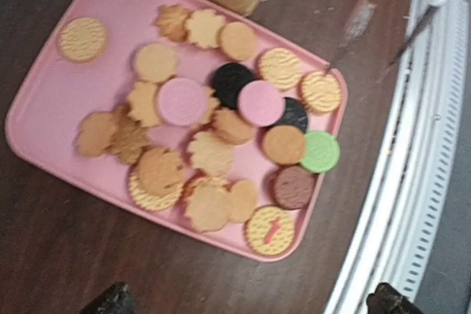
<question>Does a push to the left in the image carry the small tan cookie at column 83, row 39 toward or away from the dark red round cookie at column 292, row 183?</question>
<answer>away from</answer>
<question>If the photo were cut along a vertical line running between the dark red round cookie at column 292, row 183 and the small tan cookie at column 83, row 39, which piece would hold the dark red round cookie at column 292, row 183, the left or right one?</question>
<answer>right</answer>
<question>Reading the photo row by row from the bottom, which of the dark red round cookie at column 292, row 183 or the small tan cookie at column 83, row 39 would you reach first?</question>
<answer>the dark red round cookie</answer>
